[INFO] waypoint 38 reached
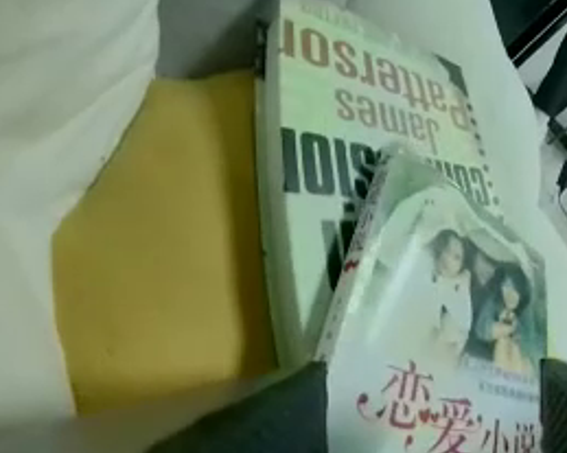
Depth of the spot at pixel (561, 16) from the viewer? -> 1113 millimeters
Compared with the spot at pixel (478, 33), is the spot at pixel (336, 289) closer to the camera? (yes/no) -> yes
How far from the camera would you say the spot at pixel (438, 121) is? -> 196 millimeters
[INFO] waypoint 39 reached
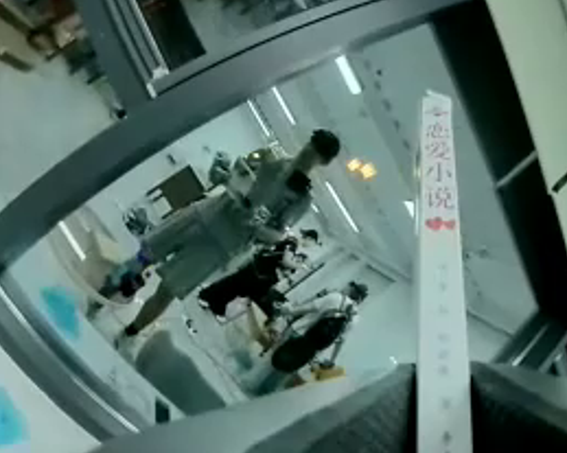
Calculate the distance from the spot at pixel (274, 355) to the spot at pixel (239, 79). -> 3026 millimeters
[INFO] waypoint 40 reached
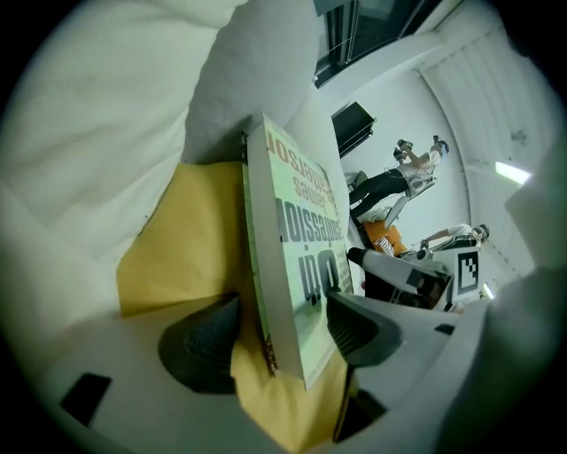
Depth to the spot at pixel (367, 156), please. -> 1756 millimeters
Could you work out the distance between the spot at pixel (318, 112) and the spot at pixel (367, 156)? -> 2211 millimeters
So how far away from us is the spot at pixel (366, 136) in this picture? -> 1370 millimeters
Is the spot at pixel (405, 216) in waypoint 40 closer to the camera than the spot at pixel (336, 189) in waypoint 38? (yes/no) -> no
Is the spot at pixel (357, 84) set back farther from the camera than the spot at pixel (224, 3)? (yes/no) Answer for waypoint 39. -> yes
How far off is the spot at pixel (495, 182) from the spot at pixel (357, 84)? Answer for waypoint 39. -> 1975 millimeters
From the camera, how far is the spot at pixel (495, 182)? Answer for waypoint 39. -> 1169 millimeters
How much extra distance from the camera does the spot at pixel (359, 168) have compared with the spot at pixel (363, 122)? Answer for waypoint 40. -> 753 millimeters
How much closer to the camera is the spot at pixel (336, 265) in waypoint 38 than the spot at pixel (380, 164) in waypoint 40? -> 1600 millimeters
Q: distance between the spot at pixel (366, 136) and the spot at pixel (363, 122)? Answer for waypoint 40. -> 278 millimeters
